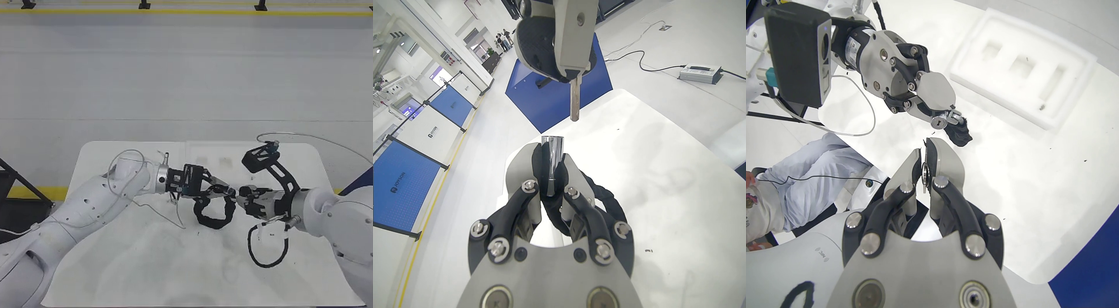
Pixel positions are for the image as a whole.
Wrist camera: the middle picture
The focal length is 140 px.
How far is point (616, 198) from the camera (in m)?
0.32
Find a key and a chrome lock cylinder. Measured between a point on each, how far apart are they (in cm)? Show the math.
Key: pixel (575, 99), depth ~ 10.5 cm
Chrome lock cylinder: pixel (552, 152), depth ~ 11.2 cm
Gap across the image ~ 4.3 cm
Depth gap = 11.2 - 10.5 = 0.7 cm
Total distance = sqrt(gap across the image**2 + depth gap**2) = sqrt(4.3**2 + 0.7**2) = 4.4 cm
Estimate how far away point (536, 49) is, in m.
0.09
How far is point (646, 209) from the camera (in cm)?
27.5
